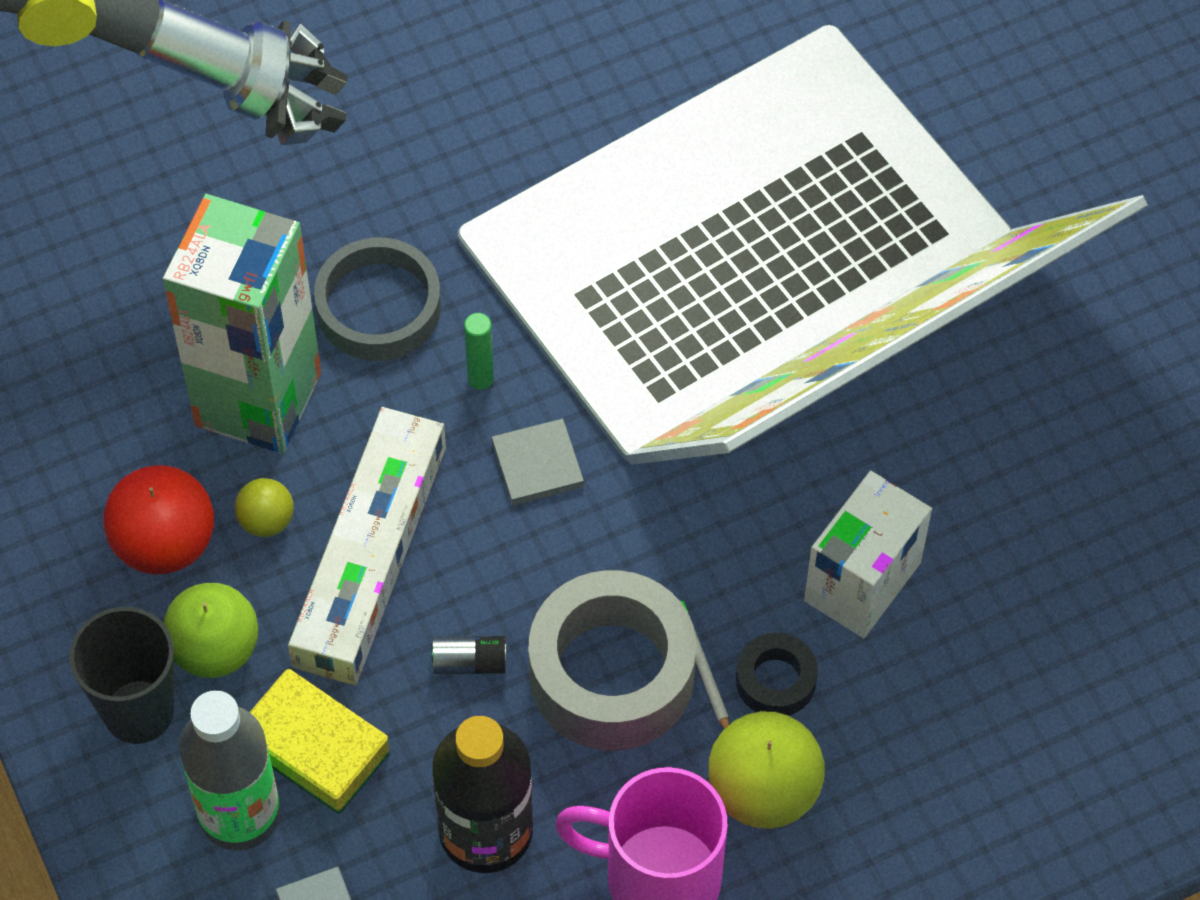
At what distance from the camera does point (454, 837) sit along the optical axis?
2.085 metres

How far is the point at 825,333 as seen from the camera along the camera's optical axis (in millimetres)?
2317

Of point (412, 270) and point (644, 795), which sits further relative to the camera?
point (412, 270)

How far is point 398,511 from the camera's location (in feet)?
7.267

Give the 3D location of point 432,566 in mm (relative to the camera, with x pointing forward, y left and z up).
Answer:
(2236, 119, -83)

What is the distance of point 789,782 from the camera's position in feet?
6.848

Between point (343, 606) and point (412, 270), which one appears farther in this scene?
point (412, 270)

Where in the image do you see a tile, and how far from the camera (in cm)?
(537,462), 226.6 cm

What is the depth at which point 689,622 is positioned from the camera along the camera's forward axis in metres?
2.163

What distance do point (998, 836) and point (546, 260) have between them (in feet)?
1.800

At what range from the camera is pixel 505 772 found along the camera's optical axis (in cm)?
202.4

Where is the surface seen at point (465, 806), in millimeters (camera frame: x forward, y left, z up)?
(2031, 86, -229)

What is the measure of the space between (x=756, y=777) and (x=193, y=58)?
622 mm

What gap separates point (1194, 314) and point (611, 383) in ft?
1.436

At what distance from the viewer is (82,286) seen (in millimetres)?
2348

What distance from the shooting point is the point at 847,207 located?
237.0 centimetres

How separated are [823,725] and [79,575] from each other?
1.753 ft
